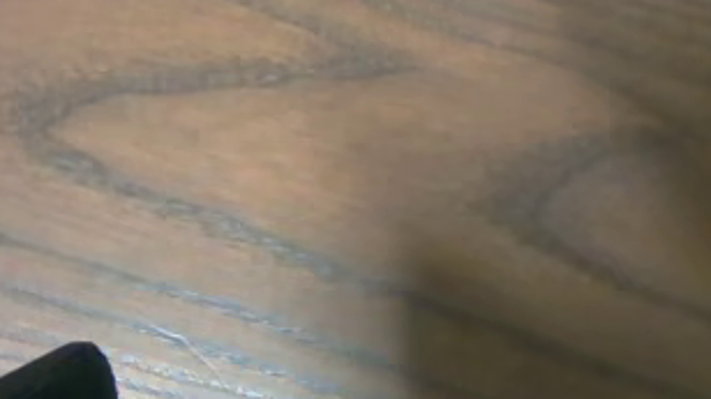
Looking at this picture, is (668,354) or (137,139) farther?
(137,139)

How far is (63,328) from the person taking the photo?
0.682 ft

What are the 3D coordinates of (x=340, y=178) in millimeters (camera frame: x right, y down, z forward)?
(-4, -6, 213)

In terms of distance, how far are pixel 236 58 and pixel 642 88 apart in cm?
12.1

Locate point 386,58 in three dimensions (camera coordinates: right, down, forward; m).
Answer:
(0.010, -0.042, 0.221)

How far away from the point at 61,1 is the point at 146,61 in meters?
0.035

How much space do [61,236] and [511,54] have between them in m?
0.135

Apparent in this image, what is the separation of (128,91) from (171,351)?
7.5 cm

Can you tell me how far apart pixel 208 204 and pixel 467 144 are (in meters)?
0.074

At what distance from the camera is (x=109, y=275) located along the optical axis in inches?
8.29

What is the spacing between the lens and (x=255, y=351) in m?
0.202

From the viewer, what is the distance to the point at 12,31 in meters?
0.233

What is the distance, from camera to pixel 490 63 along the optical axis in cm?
21.9

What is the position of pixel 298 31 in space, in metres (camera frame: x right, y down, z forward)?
(-0.017, -0.051, 0.226)

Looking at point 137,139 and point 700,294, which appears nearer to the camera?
point 700,294

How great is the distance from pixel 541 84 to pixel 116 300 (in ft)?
0.430

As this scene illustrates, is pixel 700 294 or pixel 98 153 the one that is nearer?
pixel 700 294

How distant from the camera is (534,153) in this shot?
0.690 feet

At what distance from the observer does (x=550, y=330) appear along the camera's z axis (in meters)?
0.198

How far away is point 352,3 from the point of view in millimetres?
227

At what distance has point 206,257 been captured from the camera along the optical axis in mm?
210
